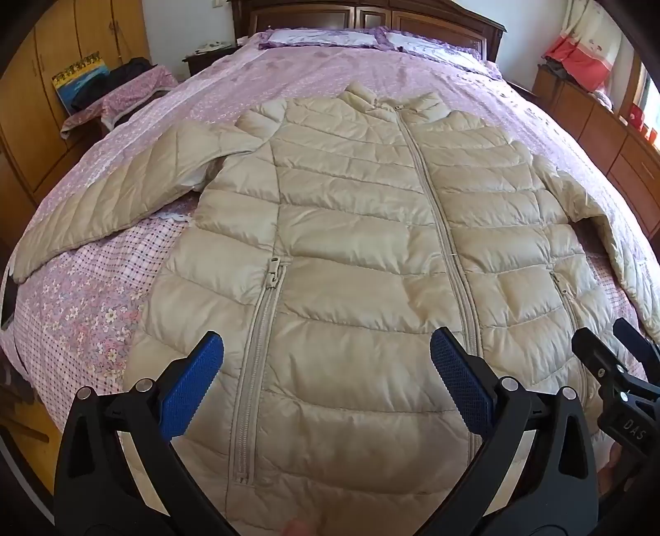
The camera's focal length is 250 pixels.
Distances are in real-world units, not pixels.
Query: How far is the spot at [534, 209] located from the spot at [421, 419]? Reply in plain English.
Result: The distance separating the spot at [534, 209] and the spot at [421, 419] is roughly 24.2cm.
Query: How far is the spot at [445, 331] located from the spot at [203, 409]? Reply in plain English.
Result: The distance separating the spot at [445, 331] and the spot at [203, 409] is roughly 12.9cm.
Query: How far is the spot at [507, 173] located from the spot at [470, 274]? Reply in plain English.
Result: The distance separating the spot at [507, 173] and the spot at [470, 274] is roughly 17.3cm.
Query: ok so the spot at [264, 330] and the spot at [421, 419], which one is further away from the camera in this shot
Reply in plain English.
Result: Of the spot at [264, 330] and the spot at [421, 419], the camera is farther from the spot at [264, 330].
